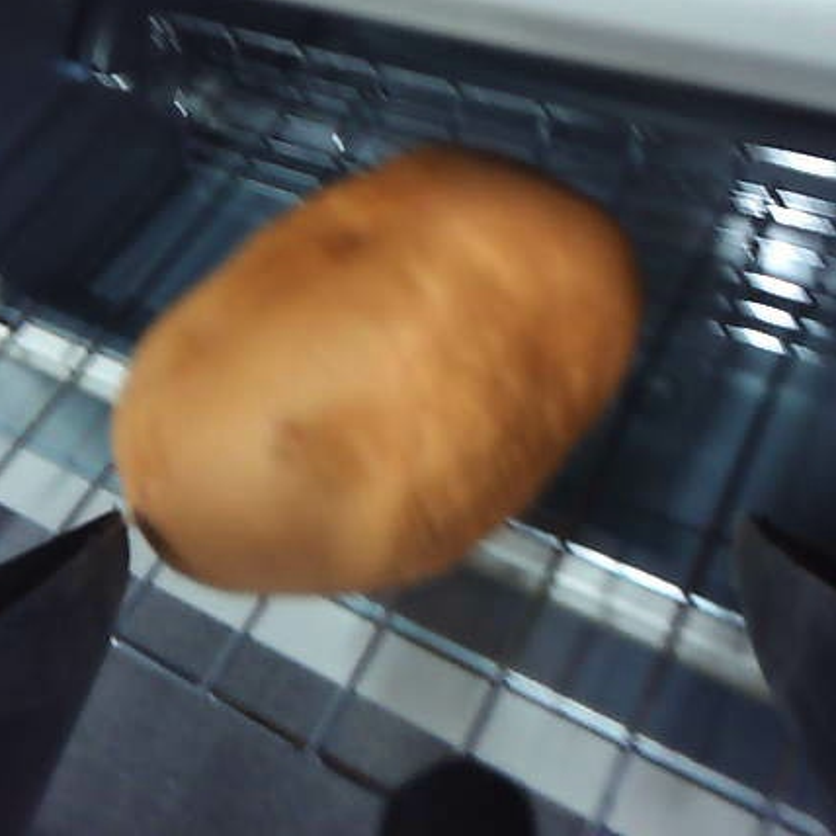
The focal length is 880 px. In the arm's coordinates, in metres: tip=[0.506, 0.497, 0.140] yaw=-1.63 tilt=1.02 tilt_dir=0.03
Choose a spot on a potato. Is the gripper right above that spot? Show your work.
Potato: at (377, 381)
Where the gripper would land: (503, 723)
Gap right in the picture ≈ -0.010 m
Gap up in the picture ≈ 0.023 m
Picture right, in the arm's axes = (cos(yaw), sin(yaw)) = (cos(-1.63), sin(-1.63)) = (-0.059, -0.998)
Picture up, in the arm's axes = (-sin(yaw), cos(yaw)) = (0.998, -0.059)
Move = gap right × picture right + gap up × picture up = -0.010 × (-0.059, -0.998) + 0.023 × (0.998, -0.059) = (0.024, 0.009) m
Target = tip + move = (0.506, 0.497) + (0.024, 0.009) = (0.530, 0.506) m
Distance to move = √(0.024² + 0.009²) = 0.026 m
Lined up (within 0.02 m)? 0.026 ≥ 0.02, so no
